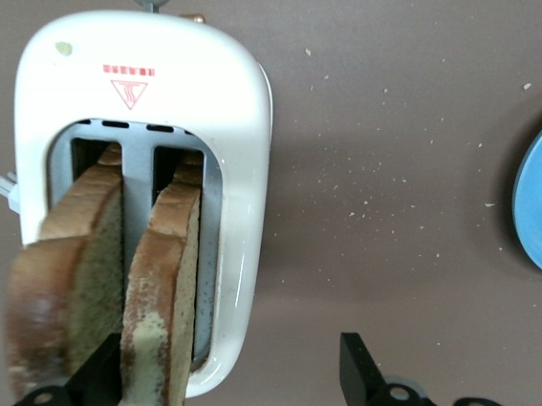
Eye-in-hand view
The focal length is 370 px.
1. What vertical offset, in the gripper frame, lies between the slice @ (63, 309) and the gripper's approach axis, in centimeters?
Up 2.7 centimetres.
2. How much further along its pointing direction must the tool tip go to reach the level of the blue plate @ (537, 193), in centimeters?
Approximately 18.9 centimetres.
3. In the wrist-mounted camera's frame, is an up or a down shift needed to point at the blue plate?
Up.
